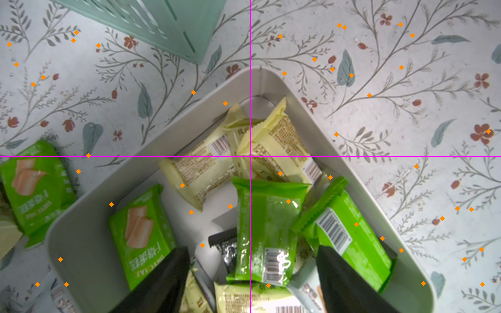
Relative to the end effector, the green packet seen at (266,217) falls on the right.
